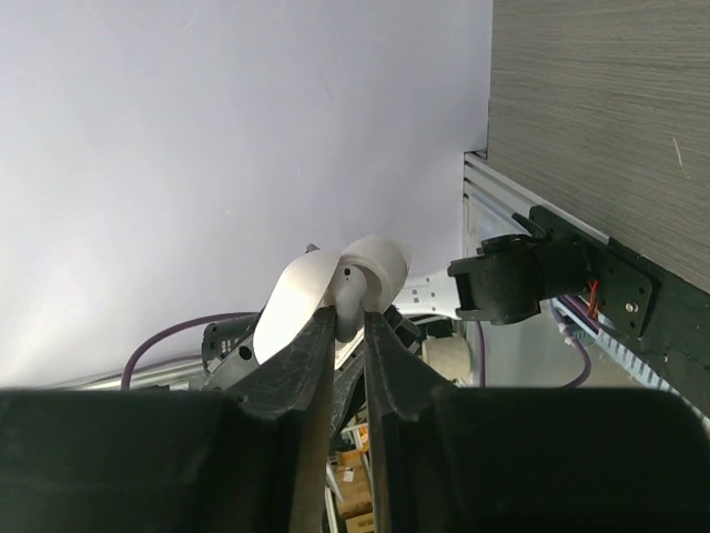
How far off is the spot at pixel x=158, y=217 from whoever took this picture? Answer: I'd say 66.9 centimeters.
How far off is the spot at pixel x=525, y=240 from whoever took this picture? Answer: I'd say 45.6 centimeters.
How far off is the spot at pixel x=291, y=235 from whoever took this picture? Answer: I'd say 73.1 centimeters.
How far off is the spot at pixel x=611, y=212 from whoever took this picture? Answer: I'd say 42.5 centimeters.
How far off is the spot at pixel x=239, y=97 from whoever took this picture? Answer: I'd say 61.4 centimeters.
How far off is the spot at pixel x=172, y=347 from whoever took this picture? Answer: I'd say 77.9 centimeters.
